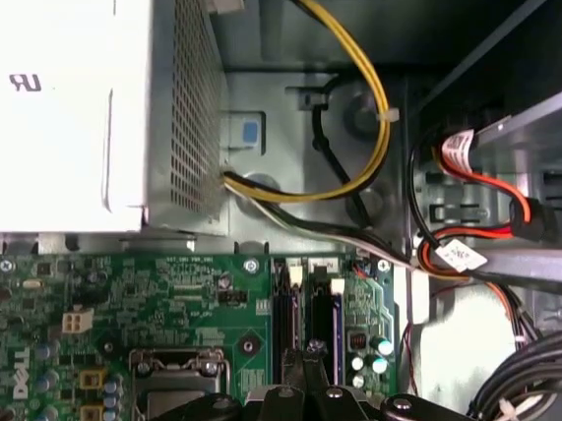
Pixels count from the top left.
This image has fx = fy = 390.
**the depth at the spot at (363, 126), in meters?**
0.233 meters

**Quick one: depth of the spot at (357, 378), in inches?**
7.8 inches

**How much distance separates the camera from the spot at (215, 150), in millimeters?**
171 millimeters

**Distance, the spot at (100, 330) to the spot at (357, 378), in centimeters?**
13.9 centimeters

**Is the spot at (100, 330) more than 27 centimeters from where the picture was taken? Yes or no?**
No

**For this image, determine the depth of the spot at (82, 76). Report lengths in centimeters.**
7.5 centimeters

